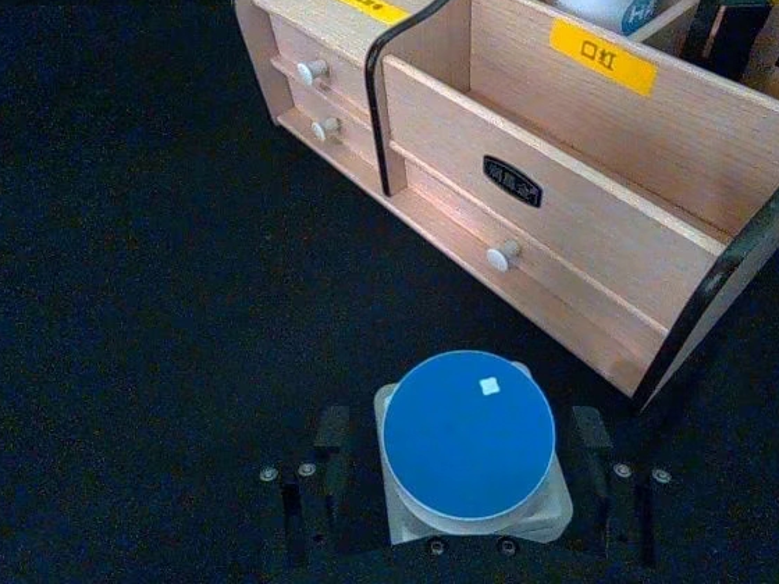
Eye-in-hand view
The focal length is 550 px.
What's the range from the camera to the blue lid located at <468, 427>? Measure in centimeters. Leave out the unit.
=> 16.5
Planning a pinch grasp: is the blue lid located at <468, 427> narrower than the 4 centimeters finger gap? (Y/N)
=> N
